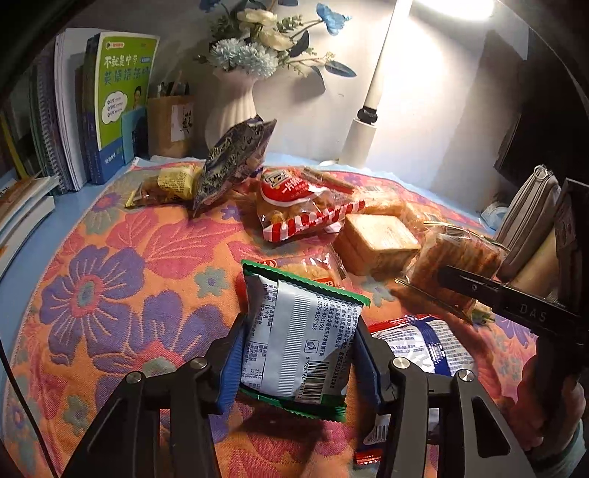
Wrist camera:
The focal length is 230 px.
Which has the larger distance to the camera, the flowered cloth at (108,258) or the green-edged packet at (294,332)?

The flowered cloth

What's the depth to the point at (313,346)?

9.4cm

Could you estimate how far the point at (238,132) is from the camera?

21.5cm

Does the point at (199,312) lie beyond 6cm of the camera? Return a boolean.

True

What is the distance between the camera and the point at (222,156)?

21.9cm

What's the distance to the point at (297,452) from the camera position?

8.4cm

